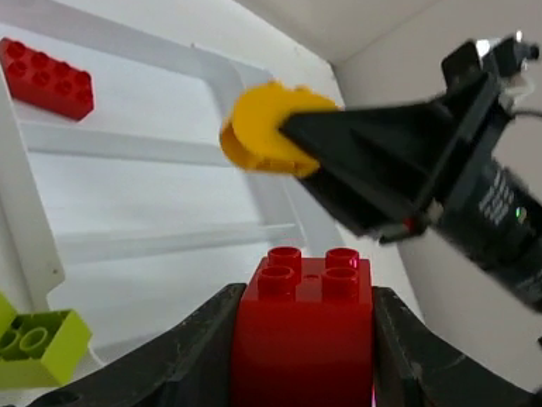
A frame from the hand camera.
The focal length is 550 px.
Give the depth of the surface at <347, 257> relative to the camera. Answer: 14.8 cm
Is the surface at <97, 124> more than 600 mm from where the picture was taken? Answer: No
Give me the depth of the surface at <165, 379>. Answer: 8.4 cm
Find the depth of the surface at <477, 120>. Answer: 29.7 cm
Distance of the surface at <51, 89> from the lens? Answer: 39.7 cm
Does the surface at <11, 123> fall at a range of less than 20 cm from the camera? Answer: No
